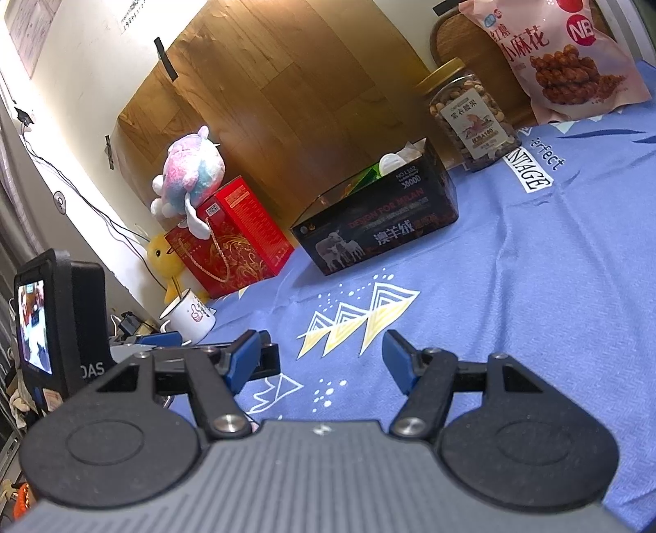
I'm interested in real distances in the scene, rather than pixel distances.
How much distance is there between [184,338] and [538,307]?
0.578 meters

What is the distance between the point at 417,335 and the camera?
0.745ft

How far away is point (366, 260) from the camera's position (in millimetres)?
393

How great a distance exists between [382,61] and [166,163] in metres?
0.442

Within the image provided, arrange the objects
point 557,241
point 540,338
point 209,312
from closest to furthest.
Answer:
1. point 540,338
2. point 557,241
3. point 209,312

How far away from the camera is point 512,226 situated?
233mm

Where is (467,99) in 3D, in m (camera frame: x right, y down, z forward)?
(0.204, -0.225, 0.341)

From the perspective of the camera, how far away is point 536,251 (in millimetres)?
196

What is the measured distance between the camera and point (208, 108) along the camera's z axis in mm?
554

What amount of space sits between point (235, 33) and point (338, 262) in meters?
0.466

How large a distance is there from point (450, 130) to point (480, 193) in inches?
4.86

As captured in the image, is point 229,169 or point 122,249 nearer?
point 229,169

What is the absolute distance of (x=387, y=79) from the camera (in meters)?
0.435

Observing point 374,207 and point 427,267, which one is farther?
point 374,207

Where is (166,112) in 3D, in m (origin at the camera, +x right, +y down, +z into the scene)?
(-0.348, -0.345, 0.575)

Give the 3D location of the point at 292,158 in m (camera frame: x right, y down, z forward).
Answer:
(-0.051, -0.205, 0.573)

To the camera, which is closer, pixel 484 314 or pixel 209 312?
pixel 484 314

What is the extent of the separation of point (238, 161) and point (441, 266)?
494 millimetres

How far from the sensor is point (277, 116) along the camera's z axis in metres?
0.527

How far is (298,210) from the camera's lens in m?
0.639

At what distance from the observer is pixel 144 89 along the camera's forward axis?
0.547 meters

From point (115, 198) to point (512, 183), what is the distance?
98.0 centimetres

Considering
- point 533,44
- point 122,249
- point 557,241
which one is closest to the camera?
point 557,241
